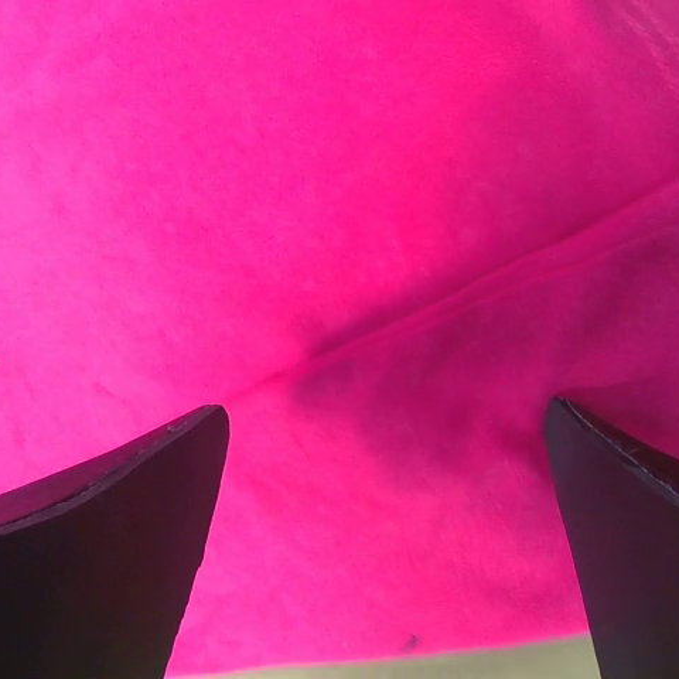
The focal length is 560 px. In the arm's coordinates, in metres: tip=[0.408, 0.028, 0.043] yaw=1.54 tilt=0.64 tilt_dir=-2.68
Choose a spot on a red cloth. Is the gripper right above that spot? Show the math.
Red cloth: pixel (375, 227)
Where the gripper would land: (402, 396)
Error right in the image ≈ -0.006 m
Error up in the image ≈ 0.048 m
Image right, in the arm's axes = (cos(yaw), sin(yaw)) = (cos(1.54), sin(1.54)) = (0.031, 1.000)
Image up, in the arm's axes = (-sin(yaw), cos(yaw)) = (-1.000, 0.031)
Move = error right * image right + error up * image up = -0.006 * (0.031, 1.000) + 0.048 * (-1.000, 0.031) = (-0.048, -0.005) m
New position = tip + move = (0.408, 0.028) + (-0.048, -0.005) = (0.360, 0.023) m
Length of the move = sqrt((-0.048)^2 + (-0.005)^2) = 0.048 m
Lined up (within 0.02 m)? 0.048 >= 0.02, so no
